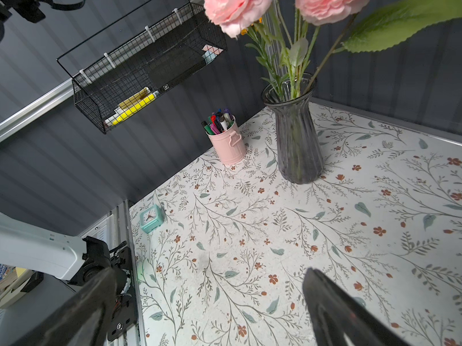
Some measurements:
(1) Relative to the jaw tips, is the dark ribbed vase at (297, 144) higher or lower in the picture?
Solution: higher
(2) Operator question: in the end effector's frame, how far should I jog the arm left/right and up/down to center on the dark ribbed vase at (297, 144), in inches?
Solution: 6.7in right and 1.8in down
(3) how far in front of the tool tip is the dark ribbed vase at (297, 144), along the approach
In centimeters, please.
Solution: 31.8cm
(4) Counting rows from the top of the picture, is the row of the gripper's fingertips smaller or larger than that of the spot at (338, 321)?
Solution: smaller
